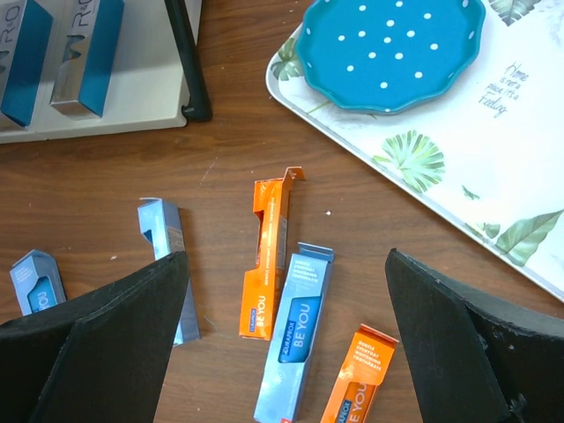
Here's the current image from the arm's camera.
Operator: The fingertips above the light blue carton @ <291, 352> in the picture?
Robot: yes
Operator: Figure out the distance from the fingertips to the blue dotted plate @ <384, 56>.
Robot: 13 inches
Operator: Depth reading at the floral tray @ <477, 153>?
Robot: 13 inches
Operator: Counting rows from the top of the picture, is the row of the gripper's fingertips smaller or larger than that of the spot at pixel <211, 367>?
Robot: smaller
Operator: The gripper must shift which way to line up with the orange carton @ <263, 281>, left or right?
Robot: left
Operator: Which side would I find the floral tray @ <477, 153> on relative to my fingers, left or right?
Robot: right
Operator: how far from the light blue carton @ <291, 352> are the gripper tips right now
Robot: 8 inches
